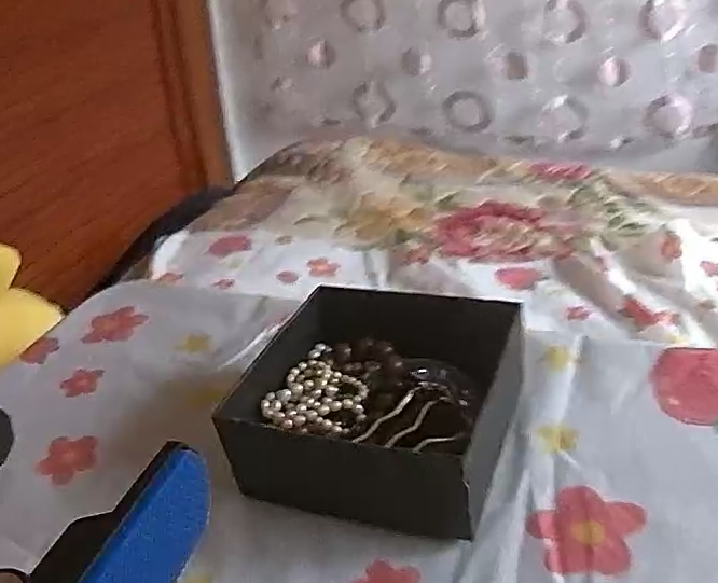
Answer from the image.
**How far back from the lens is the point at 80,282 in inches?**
The range from the camera to the point at 80,282 is 44.8 inches.

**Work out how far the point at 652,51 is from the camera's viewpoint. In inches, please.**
The distance between the camera and the point at 652,51 comes out to 70.7 inches.

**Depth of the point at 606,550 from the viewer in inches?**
From the lens, the point at 606,550 is about 10.7 inches away.

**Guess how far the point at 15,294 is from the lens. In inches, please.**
From where the picture was taken, the point at 15,294 is about 29.9 inches away.

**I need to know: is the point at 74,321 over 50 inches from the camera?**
Nope

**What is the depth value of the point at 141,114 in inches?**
The point at 141,114 is at a depth of 49.3 inches.

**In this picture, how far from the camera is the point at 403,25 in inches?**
The distance between the lens and the point at 403,25 is 80.3 inches.

